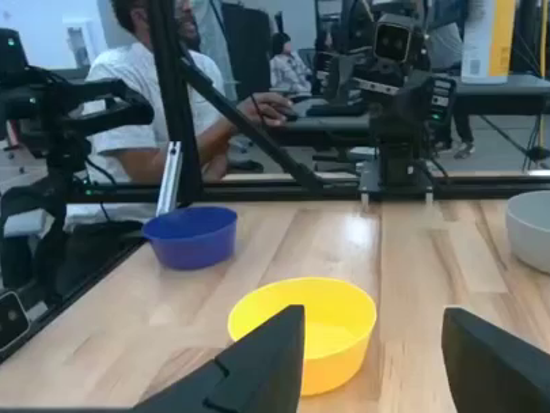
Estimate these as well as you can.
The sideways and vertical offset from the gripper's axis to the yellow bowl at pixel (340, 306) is 1 cm to the left and 13 cm down.
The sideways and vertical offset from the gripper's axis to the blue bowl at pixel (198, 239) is 18 cm to the left and 12 cm down.
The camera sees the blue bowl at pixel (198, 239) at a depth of 52 cm.
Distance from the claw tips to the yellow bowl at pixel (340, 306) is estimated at 29 cm.
